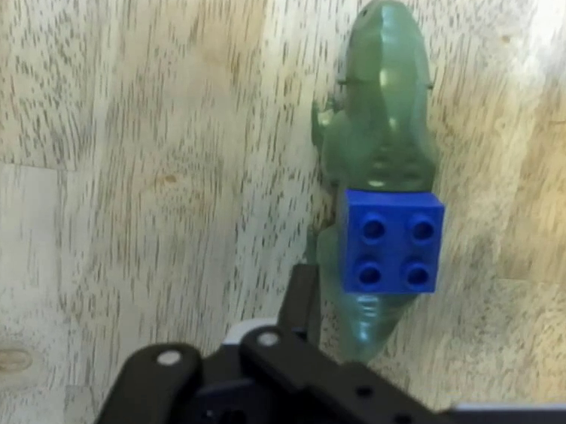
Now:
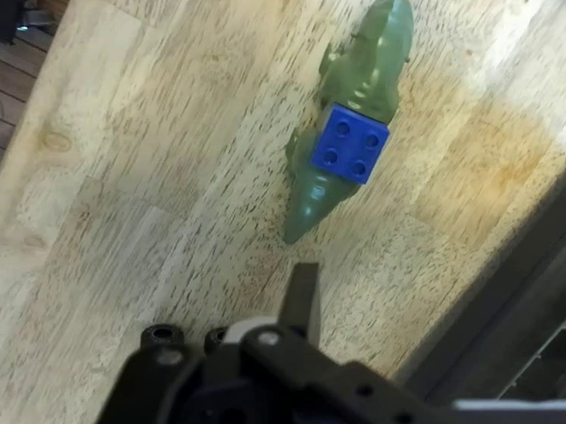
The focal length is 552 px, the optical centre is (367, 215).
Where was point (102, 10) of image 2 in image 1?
[1, 175]
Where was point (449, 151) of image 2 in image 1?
[523, 177]
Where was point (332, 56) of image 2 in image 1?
[323, 118]
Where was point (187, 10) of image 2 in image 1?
[109, 132]
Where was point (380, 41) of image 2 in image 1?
[383, 77]
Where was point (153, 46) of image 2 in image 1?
[84, 194]
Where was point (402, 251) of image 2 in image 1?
[504, 324]
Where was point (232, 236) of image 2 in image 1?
hidden
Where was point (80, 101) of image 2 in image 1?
[21, 298]
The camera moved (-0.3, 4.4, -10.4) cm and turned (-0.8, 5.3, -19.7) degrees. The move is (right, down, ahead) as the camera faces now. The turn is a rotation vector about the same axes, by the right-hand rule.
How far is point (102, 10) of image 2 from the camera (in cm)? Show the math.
Match in image 1: (1, 175)
Lens distortion: small
Without the rotation = (1, 175) rotated by (0.8, -5.3, 19.7) degrees = (-38, 26)
Disparity in x = -38 - 102 = -140 px
Pixels from centre = -38 - 367 = -405 px
Depth = (focal length * move right - pixels from centre * move ahead) / disparity = (552 * (-0.3) - (-405) * (-10.4)) / (-140) = (-165.6 - 4212) / (-140) = -4377.6 / (-140) = 31.3 cm
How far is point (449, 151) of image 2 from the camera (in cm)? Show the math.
Match in image 1: (523, 177)
Lens distortion: small
Without the rotation = (523, 177) rotated by (0.8, -5.3, 19.7) degrees = (475, 215)
Disparity in y = 215 - 151 = 64 px
Pixels from centre = 215 - 215 = 0 px
Depth = (focal length * move down - pixels from centre * move ahead) / disparity = (552 * 4.4 - 0 * (-10.4)) / 64 = (2428.8 - 0) / 64 = 2428.8 / 64 = 38.0 cm
